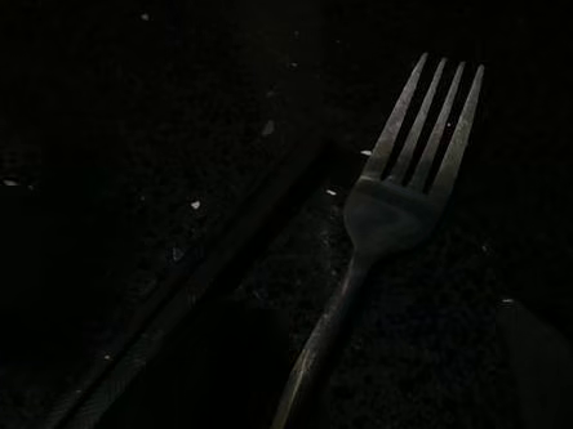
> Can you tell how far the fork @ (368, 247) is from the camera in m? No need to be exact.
0.12 m
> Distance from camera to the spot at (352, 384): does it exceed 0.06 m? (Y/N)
Y
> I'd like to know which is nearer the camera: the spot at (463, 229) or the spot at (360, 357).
the spot at (360, 357)
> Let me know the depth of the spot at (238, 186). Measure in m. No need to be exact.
0.14 m
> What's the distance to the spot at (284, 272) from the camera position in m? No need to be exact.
0.12 m
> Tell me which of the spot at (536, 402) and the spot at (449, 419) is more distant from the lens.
the spot at (449, 419)
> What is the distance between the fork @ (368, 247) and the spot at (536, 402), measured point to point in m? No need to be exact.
0.05 m
